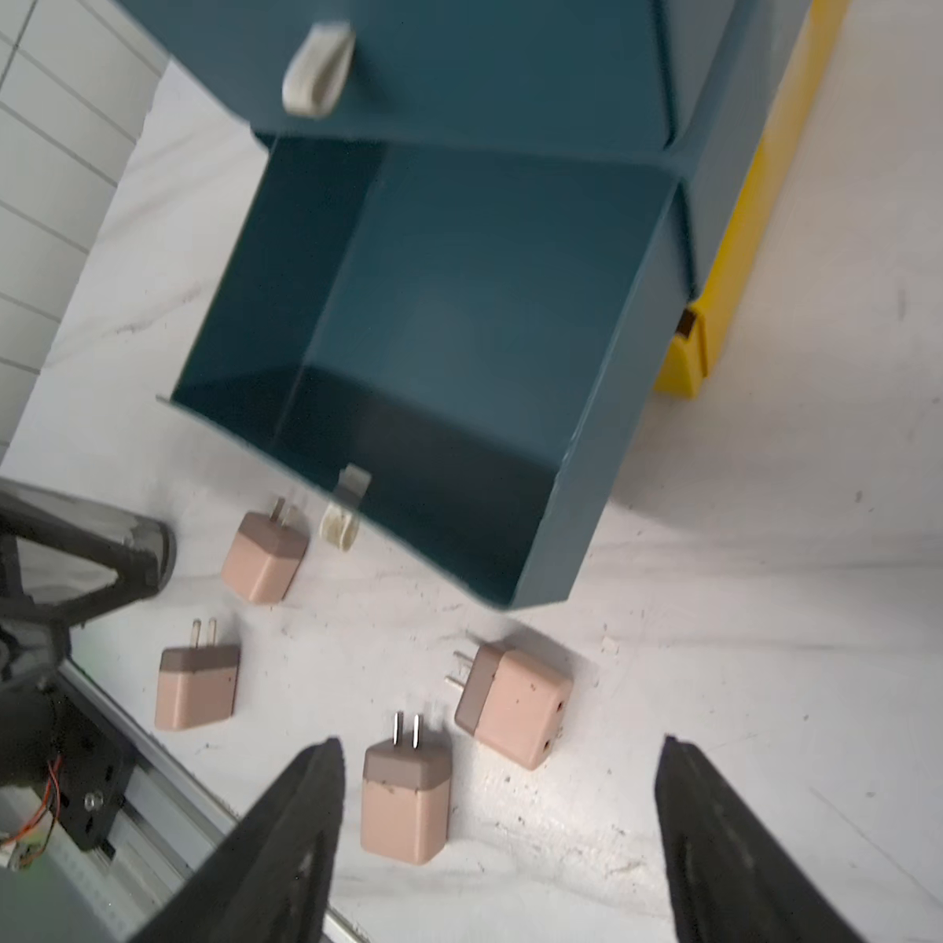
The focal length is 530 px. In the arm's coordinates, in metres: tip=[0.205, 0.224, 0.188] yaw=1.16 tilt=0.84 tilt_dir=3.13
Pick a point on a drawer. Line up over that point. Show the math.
Drawer: at (563, 76)
Going straight down, the gripper lands at: (651, 691)
Error right in the picture ≈ 0.019 m, after correcting for the viewing angle (in raw pixels, the point is left of the landing spot)
Error up in the picture ≈ 0.128 m
Picture right, in the arm's axes = (cos(yaw), sin(yaw)) = (cos(1.16), sin(1.16)) = (0.399, 0.917)
Picture up, in the arm's axes = (-sin(yaw), cos(yaw)) = (-0.917, 0.399)
Move = error right × picture right + error up × picture up = 0.019 × (0.399, 0.917) + 0.128 × (-0.917, 0.399) = (-0.110, 0.068) m
New position = tip + move = (0.205, 0.224) + (-0.110, 0.068) = (0.095, 0.292) m
Distance to move = √((-0.110)² + 0.068²) = 0.129 m
Already lined up (within 0.02 m)? 0.129 ≥ 0.02, so no
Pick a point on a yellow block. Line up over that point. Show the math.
Yellow block: at (695, 348)
Going straight down, the gripper lands at: (651, 691)
Error right in the picture ≈ 0.036 m
Error up in the picture ≈ 0.139 m
Picture right, in the arm's axes = (cos(yaw), sin(yaw)) = (cos(1.16), sin(1.16)) = (0.399, 0.917)
Picture up, in the arm's axes = (-sin(yaw), cos(yaw)) = (-0.917, 0.399)
Move = error right × picture right + error up × picture up = 0.036 × (0.399, 0.917) + 0.139 × (-0.917, 0.399) = (-0.113, 0.088) m
New position = tip + move = (0.205, 0.224) + (-0.113, 0.088) = (0.092, 0.312) m
Distance to move = √((-0.113)² + 0.088²) = 0.143 m
Already lined up (within 0.02 m)? 0.143 ≥ 0.02, so no
